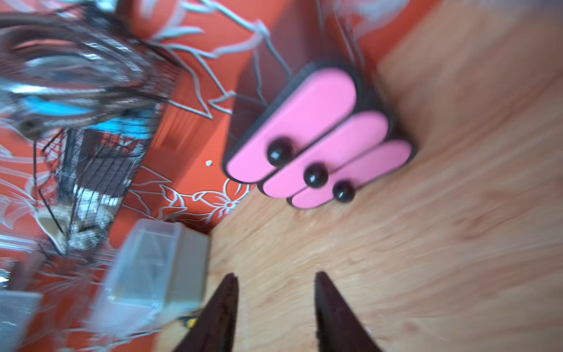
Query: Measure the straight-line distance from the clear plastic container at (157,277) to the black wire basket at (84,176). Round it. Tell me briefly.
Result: I'd say 30 cm.
